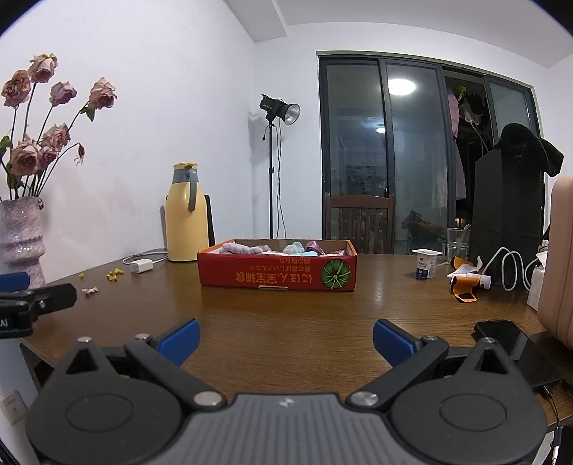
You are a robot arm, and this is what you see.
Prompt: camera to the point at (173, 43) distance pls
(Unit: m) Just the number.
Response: 0.92

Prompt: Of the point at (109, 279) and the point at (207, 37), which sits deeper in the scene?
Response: point at (207, 37)

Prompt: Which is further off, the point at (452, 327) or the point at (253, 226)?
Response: point at (253, 226)

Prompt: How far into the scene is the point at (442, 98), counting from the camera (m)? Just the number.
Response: 1.80

